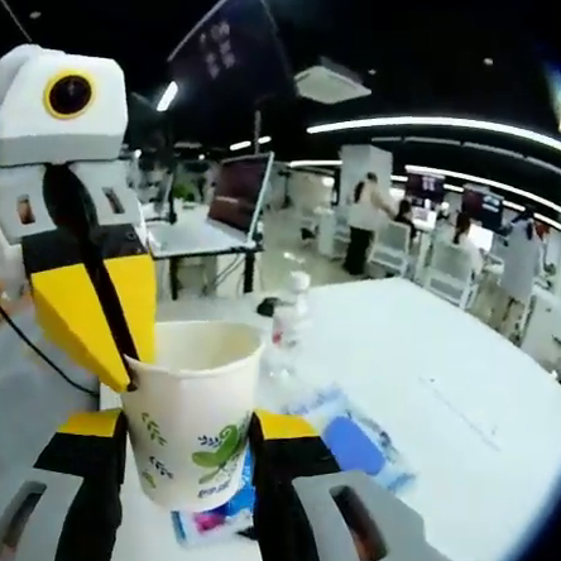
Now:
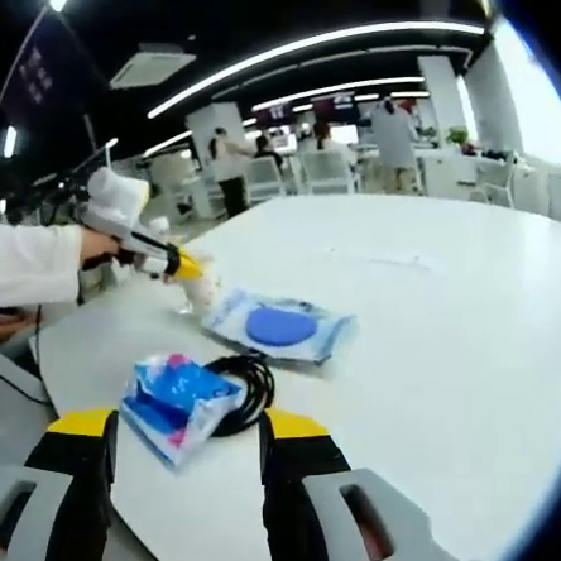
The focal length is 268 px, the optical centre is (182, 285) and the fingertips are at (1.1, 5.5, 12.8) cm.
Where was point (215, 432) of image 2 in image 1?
[243, 531]
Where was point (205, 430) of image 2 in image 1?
[234, 526]
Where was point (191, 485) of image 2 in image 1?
out of view
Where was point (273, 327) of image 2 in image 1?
[346, 448]
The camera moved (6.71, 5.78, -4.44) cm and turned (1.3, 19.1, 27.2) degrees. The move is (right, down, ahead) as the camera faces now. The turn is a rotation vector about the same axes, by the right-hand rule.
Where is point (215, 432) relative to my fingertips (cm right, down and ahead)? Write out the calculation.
Same point in image 1: (243, 531)
Lens distortion: too large to triangulate
Estimated depth ≈ 24.3 cm
Right of the camera ≈ 3.3 cm
Down from the camera ≈ 15.1 cm
From the fingertips = (right, down, depth) - fingertips = (3.3, 15.1, 24.3) - (1.1, 5.5, 12.8) = (2.2, 9.6, 11.5) cm
Between the fingers? no
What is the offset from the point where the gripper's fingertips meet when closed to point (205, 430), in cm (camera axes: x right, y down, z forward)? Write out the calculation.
Same point in image 1: (234, 526)
Lens distortion: too large to triangulate
Estimated depth ≈ 22.7 cm
Right of the camera ≈ 2.1 cm
Down from the camera ≈ 13.8 cm
From the fingertips = (right, down, depth) - fingertips = (2.1, 13.8, 22.7) - (1.1, 5.5, 12.8) = (1.0, 8.3, 9.9) cm
Between the fingers? no
